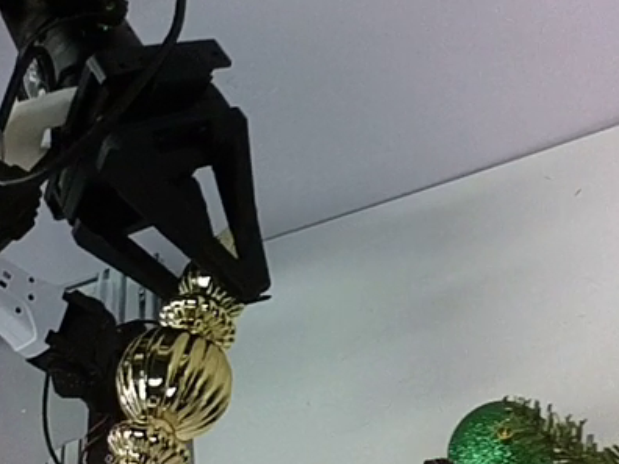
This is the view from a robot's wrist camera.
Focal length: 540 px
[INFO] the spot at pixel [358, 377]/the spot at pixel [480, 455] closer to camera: the spot at pixel [480, 455]
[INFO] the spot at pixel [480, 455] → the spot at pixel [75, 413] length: 18.2 inches
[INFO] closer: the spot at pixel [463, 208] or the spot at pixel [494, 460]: the spot at pixel [494, 460]
